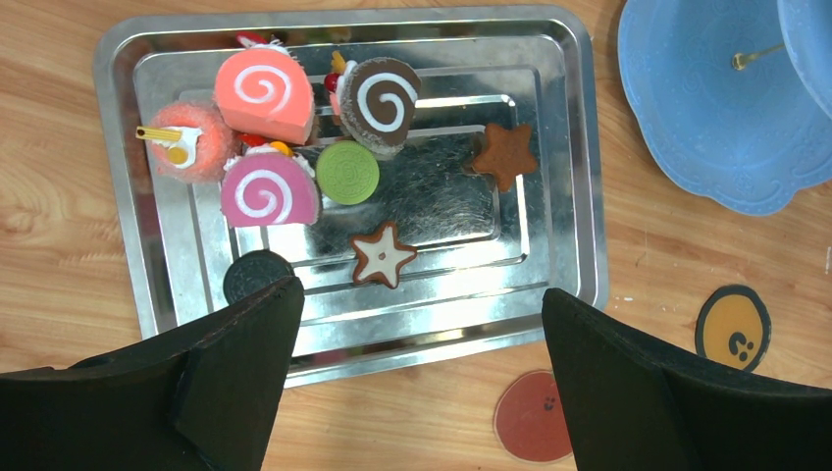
Which direction, right or left, do you sweep the green disc near 347,166 to get it farther from the gripper, as the camera sees it?
Answer:
left
Which of the brown star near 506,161 or the black disc near 261,267 could be slid left, as the camera sees it, without getting any closer to the other?
Answer:
the black disc
Mirror this picture across its horizontal midline: is the black disc near 261,267 now right or left of centre?
Answer:
left
Which side of the gripper, from the camera's view, would an incorrect description put the brown star on, right or left?
Answer:
left
